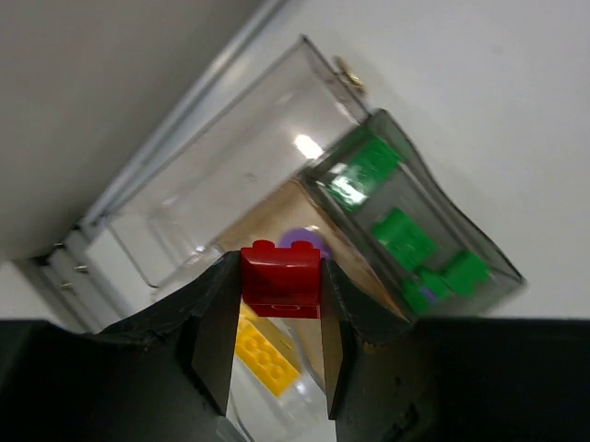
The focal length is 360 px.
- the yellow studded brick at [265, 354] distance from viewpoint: 311 mm
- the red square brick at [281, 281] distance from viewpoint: 138 mm
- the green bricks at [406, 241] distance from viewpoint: 301 mm
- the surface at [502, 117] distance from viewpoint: 304 mm
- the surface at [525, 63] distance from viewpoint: 299 mm
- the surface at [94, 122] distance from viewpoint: 333 mm
